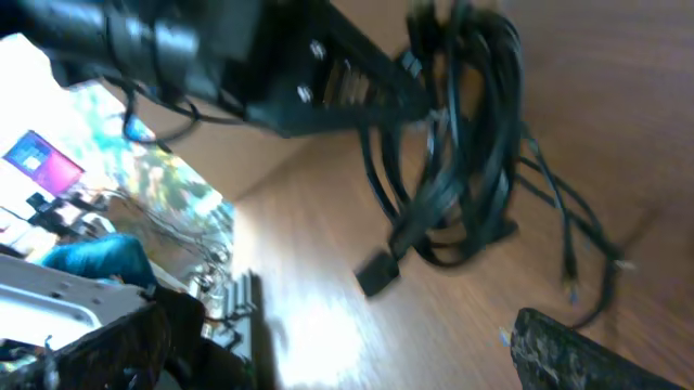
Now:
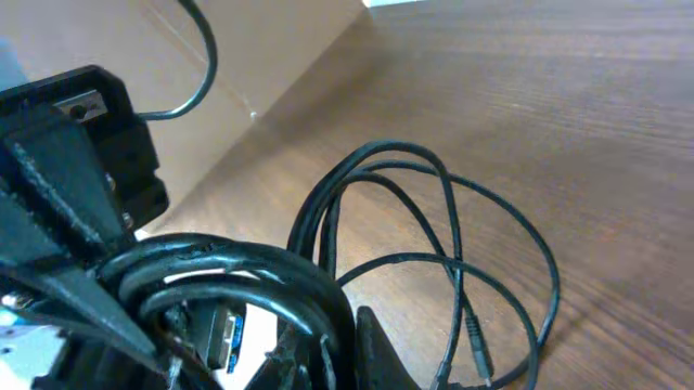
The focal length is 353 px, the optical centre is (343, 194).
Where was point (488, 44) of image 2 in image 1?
[669, 56]
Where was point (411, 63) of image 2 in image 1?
[549, 67]
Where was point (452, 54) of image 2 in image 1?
[610, 63]
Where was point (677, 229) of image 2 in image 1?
out of view
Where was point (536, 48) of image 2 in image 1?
out of view
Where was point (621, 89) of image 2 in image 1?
out of view
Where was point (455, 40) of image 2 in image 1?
[617, 46]
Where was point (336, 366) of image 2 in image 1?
on the gripper
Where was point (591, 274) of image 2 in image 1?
out of view
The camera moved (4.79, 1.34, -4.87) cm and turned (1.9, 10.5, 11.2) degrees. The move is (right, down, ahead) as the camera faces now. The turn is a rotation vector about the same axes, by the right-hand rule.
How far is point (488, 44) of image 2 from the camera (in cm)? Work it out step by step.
Same point in image 1: (669, 56)
Lens distortion: small
With the camera's turn undone = (669, 56) rotated by (-1.9, -10.5, -11.2) degrees = (537, 39)
Disparity in x = 537 - 488 = 49 px
Pixels from centre = 537 - 343 = 194 px
Depth = (focal length · move right - pixels from centre · move ahead) / disparity = (353 · 4.79 - 194 · (-4.87)) / 49 = (1690.87 - (-944.78)) / 49 = 2635.65 / 49 = 53.8 cm
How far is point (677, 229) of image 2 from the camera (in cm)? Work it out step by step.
Same point in image 1: out of view, so can't triangulate
Depth by eye ≈ 25.7 cm
